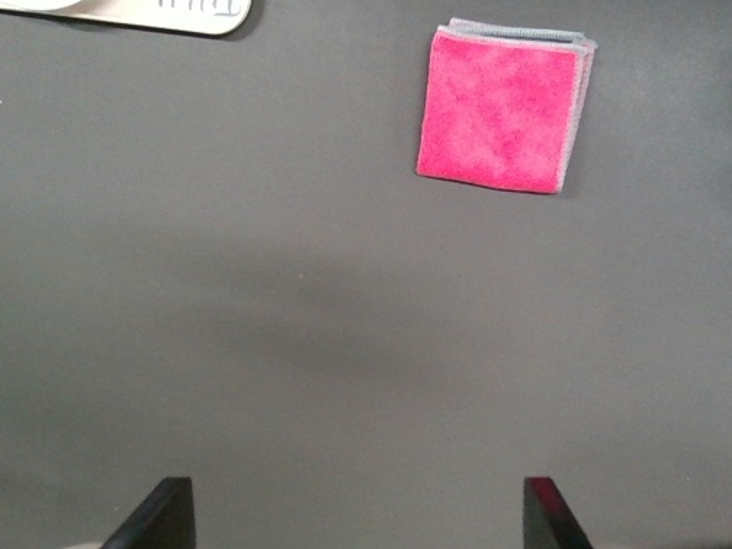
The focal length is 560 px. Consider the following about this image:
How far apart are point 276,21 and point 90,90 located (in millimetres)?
201

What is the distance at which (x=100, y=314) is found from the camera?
23.86 inches

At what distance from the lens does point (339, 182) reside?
512 mm

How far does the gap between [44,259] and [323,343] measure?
0.319 meters

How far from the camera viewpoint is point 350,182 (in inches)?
20.03

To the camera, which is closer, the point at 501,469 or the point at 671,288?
the point at 671,288

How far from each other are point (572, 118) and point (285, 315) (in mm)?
313

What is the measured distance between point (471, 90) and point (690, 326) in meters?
0.269

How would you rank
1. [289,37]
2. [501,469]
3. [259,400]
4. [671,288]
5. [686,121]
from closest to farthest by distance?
[686,121] → [671,288] → [289,37] → [501,469] → [259,400]

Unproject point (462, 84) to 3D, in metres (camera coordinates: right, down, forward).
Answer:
(0.077, -0.151, 0.452)

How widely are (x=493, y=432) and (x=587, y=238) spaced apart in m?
0.200

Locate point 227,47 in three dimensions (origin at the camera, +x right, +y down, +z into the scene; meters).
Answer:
(-0.123, -0.202, 0.511)

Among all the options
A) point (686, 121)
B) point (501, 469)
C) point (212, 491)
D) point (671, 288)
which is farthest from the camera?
point (212, 491)

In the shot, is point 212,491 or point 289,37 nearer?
point 289,37

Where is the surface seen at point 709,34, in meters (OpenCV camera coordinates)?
(0.257, -0.180, 0.416)

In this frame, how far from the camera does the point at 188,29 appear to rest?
1.683 ft

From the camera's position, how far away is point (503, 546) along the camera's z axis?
0.548 m

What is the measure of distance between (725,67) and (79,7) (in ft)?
1.822

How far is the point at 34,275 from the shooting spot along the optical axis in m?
0.618

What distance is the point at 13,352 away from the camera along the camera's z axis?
64.6 cm

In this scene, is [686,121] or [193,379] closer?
[686,121]

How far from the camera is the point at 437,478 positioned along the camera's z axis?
21.66 inches

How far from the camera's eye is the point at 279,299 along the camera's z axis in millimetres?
552
